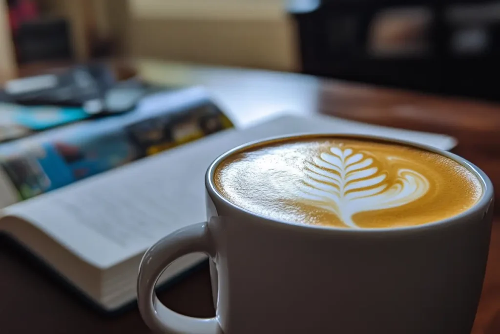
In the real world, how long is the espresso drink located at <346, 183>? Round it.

9 cm.

